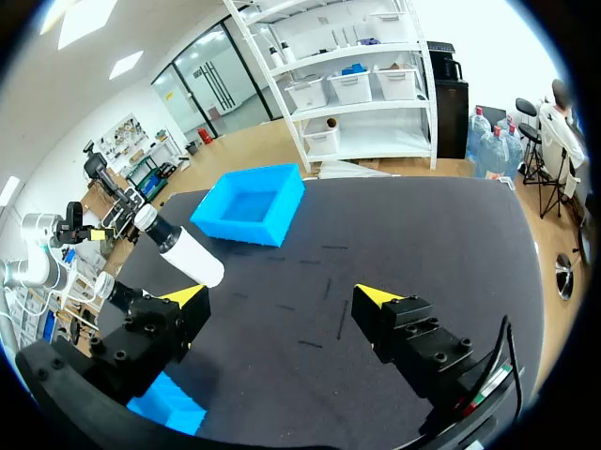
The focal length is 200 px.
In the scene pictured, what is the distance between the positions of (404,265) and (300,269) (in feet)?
0.545

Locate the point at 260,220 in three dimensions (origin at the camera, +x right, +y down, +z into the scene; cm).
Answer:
(-6.4, 0.3, 43.8)

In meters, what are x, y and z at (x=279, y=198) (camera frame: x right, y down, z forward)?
(-0.018, -0.038, 0.355)

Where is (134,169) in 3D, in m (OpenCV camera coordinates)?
(-3.128, -1.017, 3.034)

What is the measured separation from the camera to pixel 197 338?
0.940 ft

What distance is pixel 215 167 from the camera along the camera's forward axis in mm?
2917

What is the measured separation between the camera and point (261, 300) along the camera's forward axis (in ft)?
1.007

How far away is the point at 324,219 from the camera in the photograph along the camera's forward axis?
0.373m

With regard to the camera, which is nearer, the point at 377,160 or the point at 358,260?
the point at 358,260

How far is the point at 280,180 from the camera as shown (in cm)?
45.4

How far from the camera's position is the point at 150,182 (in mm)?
3306

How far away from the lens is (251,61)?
8.358 ft

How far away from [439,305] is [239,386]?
30.6 cm

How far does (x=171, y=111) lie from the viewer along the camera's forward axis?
3743mm

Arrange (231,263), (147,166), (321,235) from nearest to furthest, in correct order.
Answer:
(321,235) → (231,263) → (147,166)

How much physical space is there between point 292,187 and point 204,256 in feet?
0.705

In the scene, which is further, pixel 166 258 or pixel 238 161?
pixel 238 161

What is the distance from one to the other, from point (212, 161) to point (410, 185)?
3350 mm

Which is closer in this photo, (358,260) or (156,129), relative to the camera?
(358,260)

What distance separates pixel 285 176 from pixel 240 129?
3960 mm

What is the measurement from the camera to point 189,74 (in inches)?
114.41

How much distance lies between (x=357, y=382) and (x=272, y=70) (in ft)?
5.408

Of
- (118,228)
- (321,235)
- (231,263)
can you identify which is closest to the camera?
(321,235)
